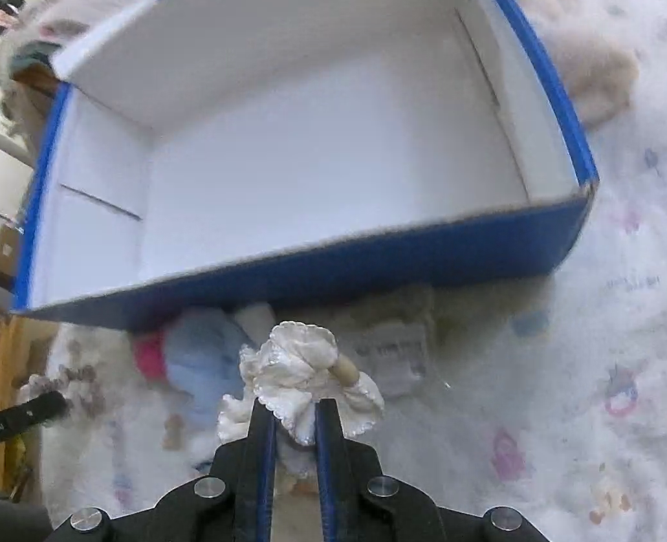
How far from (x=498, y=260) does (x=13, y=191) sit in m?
3.009

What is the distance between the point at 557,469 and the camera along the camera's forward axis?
0.512 ft

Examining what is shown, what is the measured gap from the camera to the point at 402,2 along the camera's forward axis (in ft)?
0.844

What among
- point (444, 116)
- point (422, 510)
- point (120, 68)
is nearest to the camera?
point (422, 510)

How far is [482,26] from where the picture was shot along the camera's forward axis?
20.3 centimetres

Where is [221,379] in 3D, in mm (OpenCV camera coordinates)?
(-61, 59, 205)

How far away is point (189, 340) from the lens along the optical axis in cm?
21.6

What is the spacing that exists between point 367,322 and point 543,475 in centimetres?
12.5

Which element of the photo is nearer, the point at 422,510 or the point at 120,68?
the point at 422,510

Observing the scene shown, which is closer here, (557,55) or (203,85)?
(557,55)

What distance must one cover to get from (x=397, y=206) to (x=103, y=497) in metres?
0.325

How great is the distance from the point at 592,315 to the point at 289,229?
0.664 ft

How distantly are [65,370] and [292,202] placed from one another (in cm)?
29.5

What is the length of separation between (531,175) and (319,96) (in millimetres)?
180

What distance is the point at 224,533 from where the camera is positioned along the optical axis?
0.199 feet

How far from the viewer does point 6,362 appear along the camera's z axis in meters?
1.125

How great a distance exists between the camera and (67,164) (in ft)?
0.914

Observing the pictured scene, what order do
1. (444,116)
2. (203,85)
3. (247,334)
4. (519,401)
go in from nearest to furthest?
1. (519,401)
2. (247,334)
3. (444,116)
4. (203,85)

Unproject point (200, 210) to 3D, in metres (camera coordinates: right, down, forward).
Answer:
(-0.111, -0.053, 0.323)

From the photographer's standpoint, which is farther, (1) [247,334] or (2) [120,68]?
(2) [120,68]

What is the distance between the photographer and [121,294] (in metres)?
0.179

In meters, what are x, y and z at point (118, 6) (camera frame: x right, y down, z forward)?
(-0.364, -0.492, 0.522)

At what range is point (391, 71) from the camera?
27.7 centimetres
